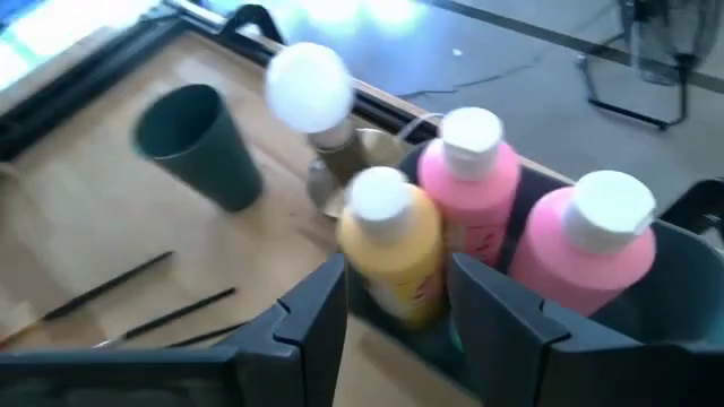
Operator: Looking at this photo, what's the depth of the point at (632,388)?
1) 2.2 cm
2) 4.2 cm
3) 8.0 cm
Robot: 2) 4.2 cm
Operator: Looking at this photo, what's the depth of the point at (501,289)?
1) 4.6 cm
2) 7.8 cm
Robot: 2) 7.8 cm
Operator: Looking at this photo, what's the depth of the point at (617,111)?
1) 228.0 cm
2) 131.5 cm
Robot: 2) 131.5 cm
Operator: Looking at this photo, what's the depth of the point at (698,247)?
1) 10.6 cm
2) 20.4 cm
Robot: 2) 20.4 cm
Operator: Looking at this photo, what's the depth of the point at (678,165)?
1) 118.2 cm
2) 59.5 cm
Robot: 1) 118.2 cm
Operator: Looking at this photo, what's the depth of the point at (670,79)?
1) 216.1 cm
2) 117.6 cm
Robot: 2) 117.6 cm
